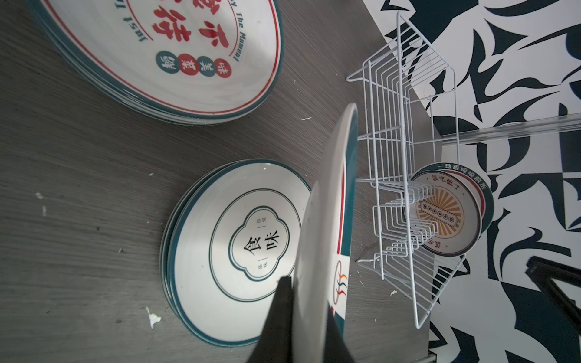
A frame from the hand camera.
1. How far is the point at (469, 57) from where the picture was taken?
Approximately 0.552 metres
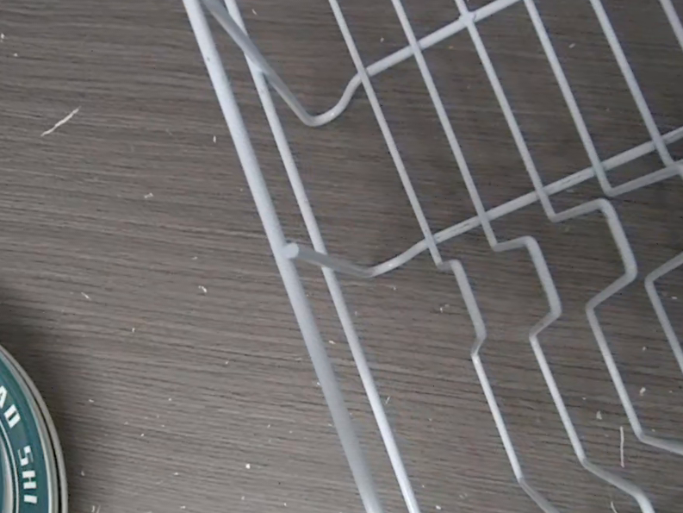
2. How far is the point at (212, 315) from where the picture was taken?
Approximately 0.286 metres
